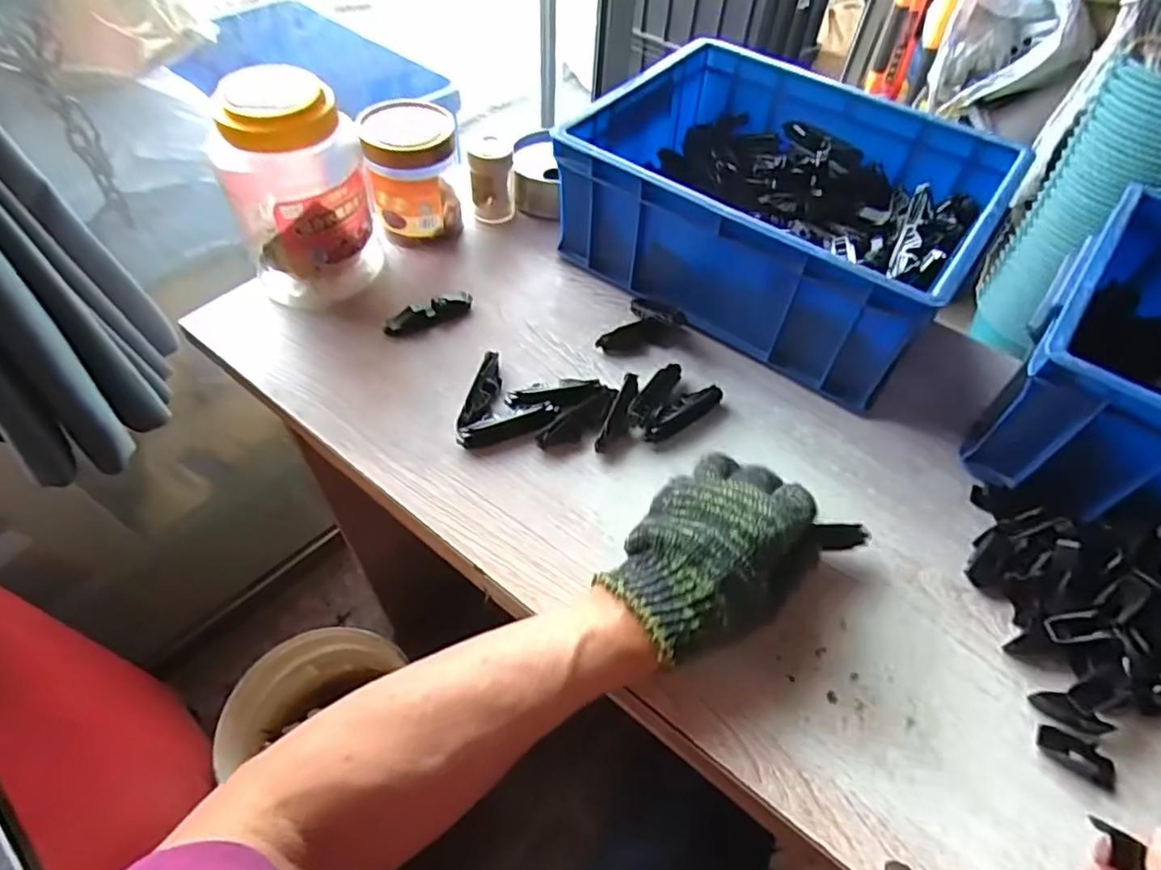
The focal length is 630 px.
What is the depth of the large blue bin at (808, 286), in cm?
59.1
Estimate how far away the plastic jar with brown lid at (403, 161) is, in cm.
60.3
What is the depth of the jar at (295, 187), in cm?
52.9
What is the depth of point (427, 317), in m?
0.551
